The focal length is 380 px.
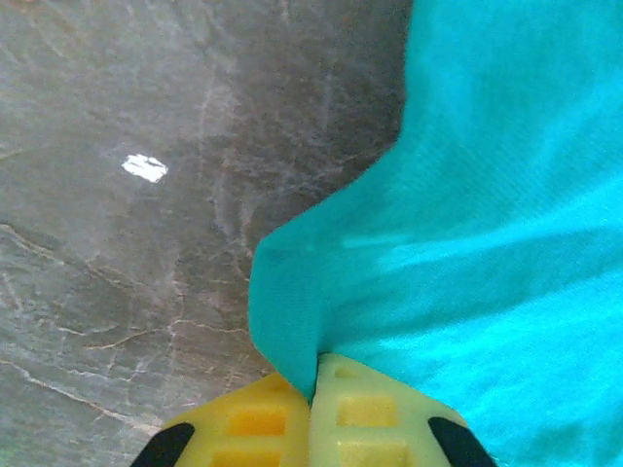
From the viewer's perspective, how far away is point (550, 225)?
76mm

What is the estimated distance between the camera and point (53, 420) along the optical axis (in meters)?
0.100

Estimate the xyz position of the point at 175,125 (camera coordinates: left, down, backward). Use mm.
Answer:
(23, -19, -66)

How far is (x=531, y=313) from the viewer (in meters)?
0.085

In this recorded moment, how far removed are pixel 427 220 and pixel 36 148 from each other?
0.237 feet

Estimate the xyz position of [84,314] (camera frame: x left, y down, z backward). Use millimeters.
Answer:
(49, 18, -84)

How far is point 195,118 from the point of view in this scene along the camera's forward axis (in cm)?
6.6

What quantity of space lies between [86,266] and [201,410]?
38mm

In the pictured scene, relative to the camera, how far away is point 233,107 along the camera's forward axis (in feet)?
0.215

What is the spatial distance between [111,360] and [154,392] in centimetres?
1.4

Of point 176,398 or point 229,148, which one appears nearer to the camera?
point 229,148

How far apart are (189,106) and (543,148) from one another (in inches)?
2.49

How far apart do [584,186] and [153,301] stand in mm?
90

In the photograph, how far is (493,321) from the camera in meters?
0.085

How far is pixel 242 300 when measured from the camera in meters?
0.084

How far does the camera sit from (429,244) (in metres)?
0.075

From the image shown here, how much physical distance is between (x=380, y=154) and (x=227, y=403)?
0.178 feet

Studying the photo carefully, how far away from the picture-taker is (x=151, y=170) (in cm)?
7.0

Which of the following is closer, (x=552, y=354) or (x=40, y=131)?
(x=40, y=131)

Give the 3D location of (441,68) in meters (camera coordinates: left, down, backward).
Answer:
(-0.022, -0.027, -0.063)

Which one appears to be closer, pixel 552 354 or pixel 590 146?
pixel 590 146
